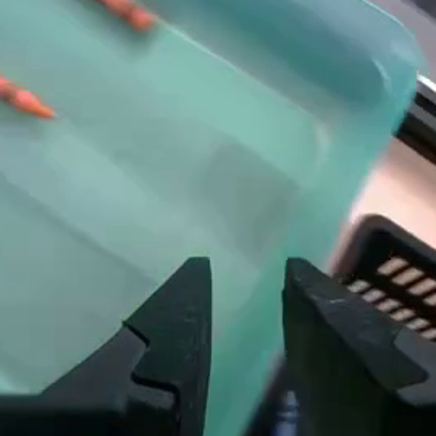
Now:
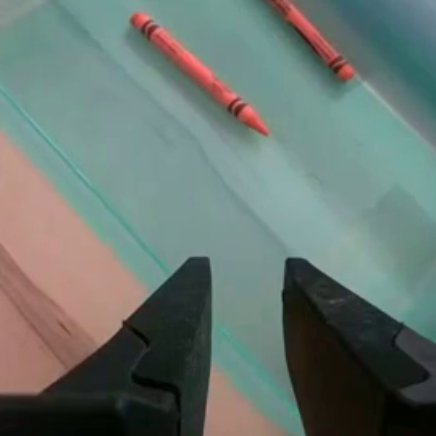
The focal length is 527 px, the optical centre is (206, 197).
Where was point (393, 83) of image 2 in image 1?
[202, 19]
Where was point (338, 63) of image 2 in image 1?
[133, 12]
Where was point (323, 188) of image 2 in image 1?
[136, 163]
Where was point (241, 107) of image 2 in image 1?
[15, 93]
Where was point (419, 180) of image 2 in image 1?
[251, 125]
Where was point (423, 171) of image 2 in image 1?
[256, 114]
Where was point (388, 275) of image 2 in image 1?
[229, 246]
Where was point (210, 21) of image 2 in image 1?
out of view
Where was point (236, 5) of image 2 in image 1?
out of view
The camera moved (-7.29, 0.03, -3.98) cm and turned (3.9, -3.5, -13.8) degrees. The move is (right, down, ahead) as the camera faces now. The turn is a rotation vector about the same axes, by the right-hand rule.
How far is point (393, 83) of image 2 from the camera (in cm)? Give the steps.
Same point in image 1: (202, 19)
Lens distortion: small
Without the rotation = (202, 19) rotated by (-3.9, 3.5, 13.8) degrees = (271, 65)
Disparity in x = 271 - 393 = -122 px
Pixels from centre = 271 - 206 = 65 px
Depth = (focal length × move right - pixels from centre × move ahead) / disparity = (527 × (-7.29) - 65 × (-3.98)) / (-122) = (-3841.83 - (-258.7)) / (-122) = -3583.13 / (-122) = 29.4 cm
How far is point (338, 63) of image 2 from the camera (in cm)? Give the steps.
Same point in image 1: (133, 12)
Lens distortion: small
Without the rotation = (133, 12) rotated by (-3.9, 3.5, 13.8) degrees = (207, 44)
Disparity in x = 207 - 338 = -131 px
Pixels from centre = 207 - 206 = 1 px
Depth = (focal length × move right - pixels from centre × move ahead) / disparity = (527 × (-7.29) - 1 × (-3.98)) / (-131) = (-3841.83 - (-3.98)) / (-131) = -3837.85 / (-131) = 29.3 cm
